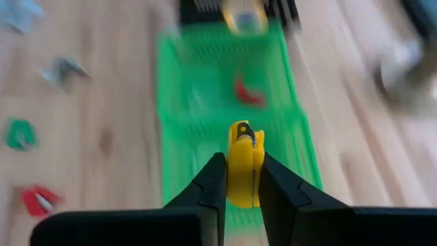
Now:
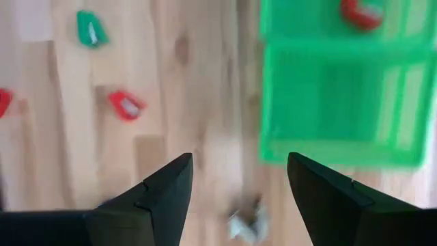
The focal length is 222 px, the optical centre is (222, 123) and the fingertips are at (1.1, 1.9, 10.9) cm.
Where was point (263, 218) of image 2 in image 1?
out of view
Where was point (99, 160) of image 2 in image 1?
out of view
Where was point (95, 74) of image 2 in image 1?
[18, 174]
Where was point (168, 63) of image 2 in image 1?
[92, 156]
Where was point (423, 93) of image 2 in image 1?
[306, 148]
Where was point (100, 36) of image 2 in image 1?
[28, 140]
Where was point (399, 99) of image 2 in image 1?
[296, 158]
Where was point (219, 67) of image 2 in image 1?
[139, 155]
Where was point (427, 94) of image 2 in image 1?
[308, 149]
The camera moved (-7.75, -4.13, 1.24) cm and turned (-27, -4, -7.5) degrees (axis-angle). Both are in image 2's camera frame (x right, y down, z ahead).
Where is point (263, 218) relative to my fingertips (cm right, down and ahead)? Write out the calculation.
Same point in image 1: out of view, so can't triangulate
Estimated depth ~ 27.6 cm
Right of the camera = (x - centre x) * depth / focal length = (263 - 222) * 27.6 / 222 = 5.1 cm
Down from the camera = (y - centre y) * depth / focal length = (218 - 123) * 27.6 / 222 = 11.8 cm
Offset = (right, down, depth) - fingertips = (5.1, 11.8, 27.6) - (1.1, 1.9, 10.9) = (4.0, 9.9, 16.7) cm
Would closing now pinch that exact spot? no
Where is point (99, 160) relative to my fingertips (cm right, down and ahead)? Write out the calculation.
Same point in image 1: out of view, so can't triangulate
Estimated depth ~ 28.0 cm
Right of the camera ~ -15.8 cm
Down from the camera ~ 4.8 cm
Offset = (right, down, depth) - fingertips = (-15.8, 4.8, 28.0) - (1.1, 1.9, 10.9) = (-16.9, 2.9, 17.1) cm
Would closing now pinch that exact spot? no
